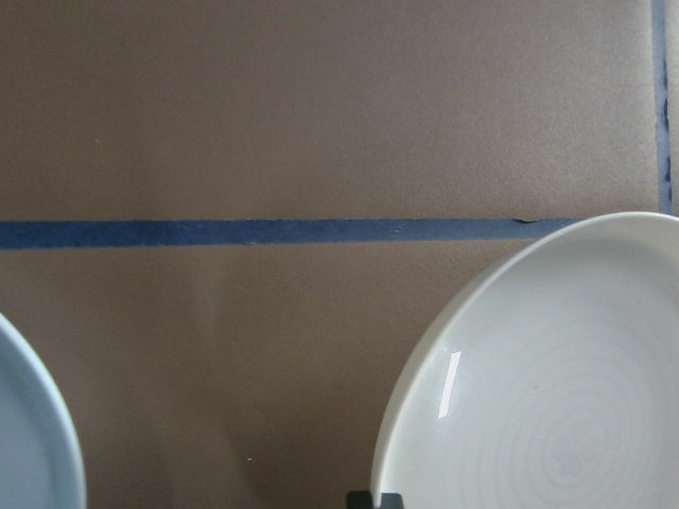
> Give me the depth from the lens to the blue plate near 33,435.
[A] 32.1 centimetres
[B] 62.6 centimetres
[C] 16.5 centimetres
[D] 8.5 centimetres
C
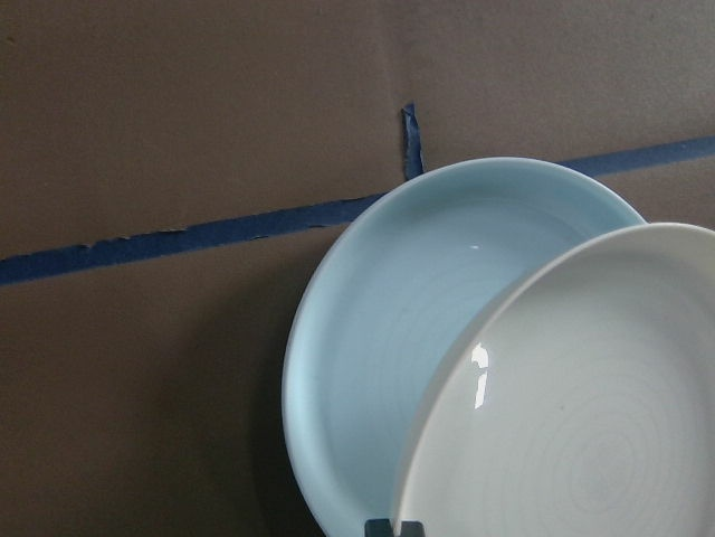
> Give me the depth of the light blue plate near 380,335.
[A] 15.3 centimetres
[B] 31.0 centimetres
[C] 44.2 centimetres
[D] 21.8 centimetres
D
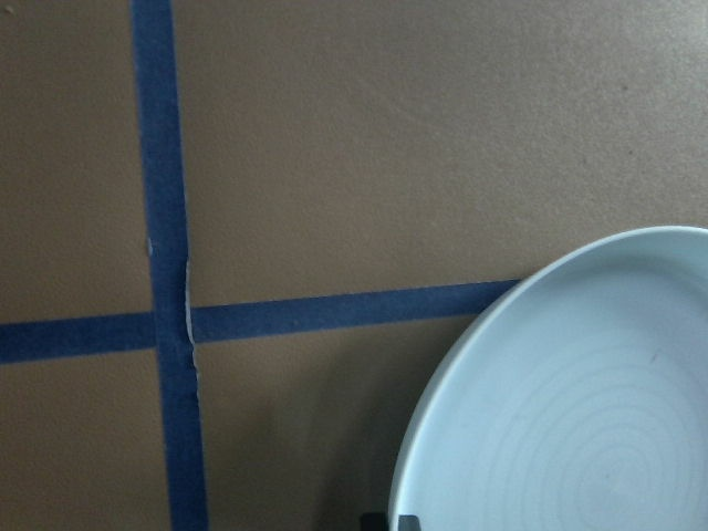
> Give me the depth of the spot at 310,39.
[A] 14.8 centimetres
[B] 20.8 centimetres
A
